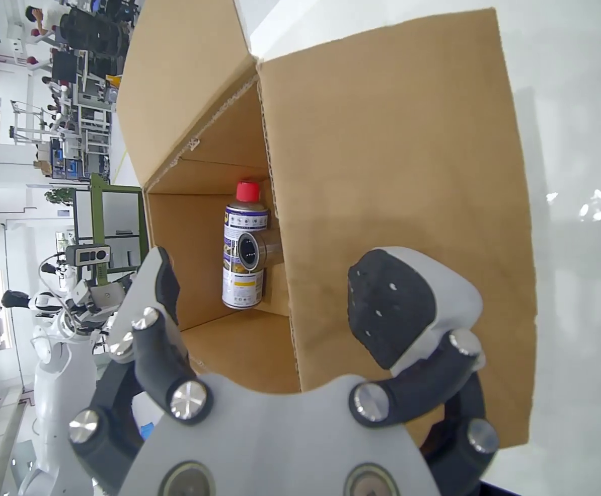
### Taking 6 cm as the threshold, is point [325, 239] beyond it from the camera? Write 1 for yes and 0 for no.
1

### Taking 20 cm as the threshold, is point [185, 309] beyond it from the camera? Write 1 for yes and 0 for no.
1

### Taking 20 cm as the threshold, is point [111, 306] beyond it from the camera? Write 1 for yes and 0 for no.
1

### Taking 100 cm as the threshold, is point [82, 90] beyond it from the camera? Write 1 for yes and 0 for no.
1

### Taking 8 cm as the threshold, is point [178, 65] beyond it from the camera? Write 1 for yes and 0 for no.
1

